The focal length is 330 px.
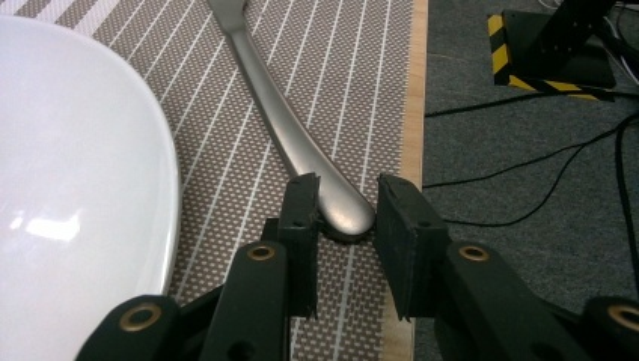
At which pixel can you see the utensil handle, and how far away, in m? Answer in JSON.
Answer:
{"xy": [291, 128], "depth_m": 0.120}

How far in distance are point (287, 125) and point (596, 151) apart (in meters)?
1.05

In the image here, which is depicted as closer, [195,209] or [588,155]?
[195,209]

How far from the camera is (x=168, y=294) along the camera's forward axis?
103 mm

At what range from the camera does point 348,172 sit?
0.407ft

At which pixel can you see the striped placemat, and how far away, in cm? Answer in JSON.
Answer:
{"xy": [219, 173], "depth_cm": 12.3}

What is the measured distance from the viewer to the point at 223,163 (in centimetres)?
12.6

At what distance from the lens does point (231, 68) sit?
0.15 meters

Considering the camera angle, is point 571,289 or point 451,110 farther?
point 451,110

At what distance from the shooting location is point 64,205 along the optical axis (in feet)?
0.36

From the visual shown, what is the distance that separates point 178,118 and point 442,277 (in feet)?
0.38

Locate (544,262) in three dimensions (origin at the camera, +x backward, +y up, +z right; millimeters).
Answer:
(-718, -182, 500)

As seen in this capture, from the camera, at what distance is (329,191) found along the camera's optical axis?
0.318 ft

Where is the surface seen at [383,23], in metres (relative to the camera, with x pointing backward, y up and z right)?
(-0.167, 0.081, 0.033)

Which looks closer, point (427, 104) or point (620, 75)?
point (427, 104)

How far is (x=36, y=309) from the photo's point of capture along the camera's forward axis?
96 mm

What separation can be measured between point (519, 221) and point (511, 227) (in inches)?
1.07

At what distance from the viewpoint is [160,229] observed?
0.09 m

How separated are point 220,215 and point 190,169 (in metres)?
0.02
